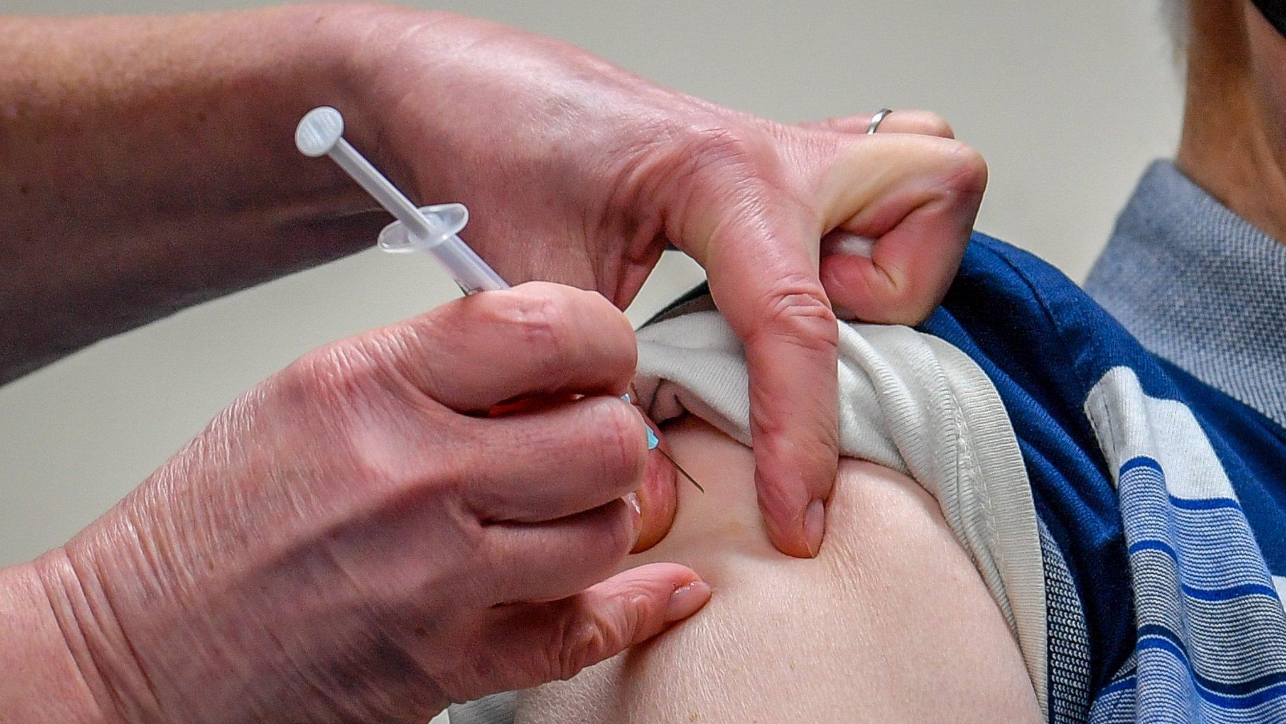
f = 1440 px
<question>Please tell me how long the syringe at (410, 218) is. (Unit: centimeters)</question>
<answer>Around 11.8 centimeters.</answer>
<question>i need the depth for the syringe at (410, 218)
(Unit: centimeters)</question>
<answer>Around 31.0 centimeters.</answer>
